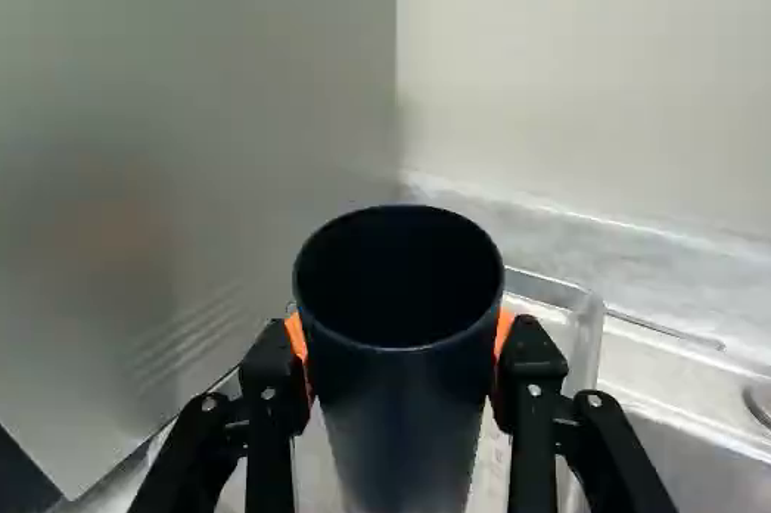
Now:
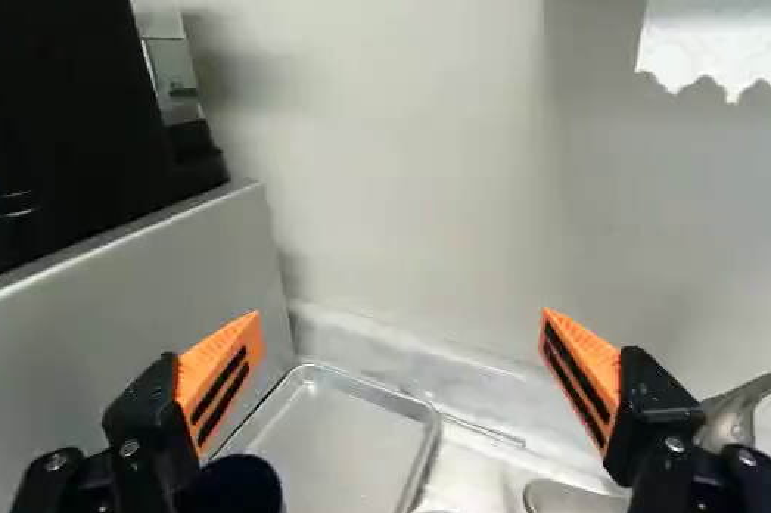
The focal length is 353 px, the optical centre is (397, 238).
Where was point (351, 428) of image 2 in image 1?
hidden
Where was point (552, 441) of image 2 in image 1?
[764, 345]
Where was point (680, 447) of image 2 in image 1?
on the gripper
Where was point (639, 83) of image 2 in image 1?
out of view
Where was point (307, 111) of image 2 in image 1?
out of view
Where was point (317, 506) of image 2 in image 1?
hidden
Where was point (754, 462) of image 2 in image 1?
on the gripper
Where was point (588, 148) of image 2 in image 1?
out of view
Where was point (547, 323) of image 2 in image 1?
moved
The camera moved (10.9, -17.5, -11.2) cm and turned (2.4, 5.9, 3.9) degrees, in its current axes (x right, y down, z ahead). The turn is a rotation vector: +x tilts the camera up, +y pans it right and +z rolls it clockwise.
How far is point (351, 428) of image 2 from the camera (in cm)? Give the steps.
Match in image 1: hidden, so can't triangulate
Depth ≈ 48.5 cm
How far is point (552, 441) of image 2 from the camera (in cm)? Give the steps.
Match in image 1: (764, 345)
Lens distortion: too large to triangulate
Depth ≈ 45.6 cm
